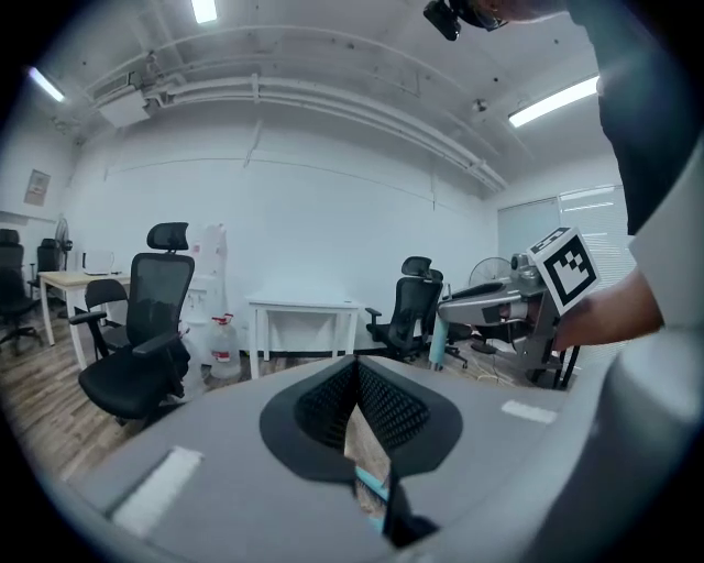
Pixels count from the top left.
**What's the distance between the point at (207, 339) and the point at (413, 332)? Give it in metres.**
Close to 1.727 metres.

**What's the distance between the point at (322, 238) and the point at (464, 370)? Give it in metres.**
Close to 2.091 metres.

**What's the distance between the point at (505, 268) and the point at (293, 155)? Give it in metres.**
Close to 2.995 metres.

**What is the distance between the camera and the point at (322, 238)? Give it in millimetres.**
The point at (322, 238) sits about 1617 millimetres away.

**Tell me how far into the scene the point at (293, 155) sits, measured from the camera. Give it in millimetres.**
Close to 1455 millimetres.

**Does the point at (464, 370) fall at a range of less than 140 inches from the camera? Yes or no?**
Yes

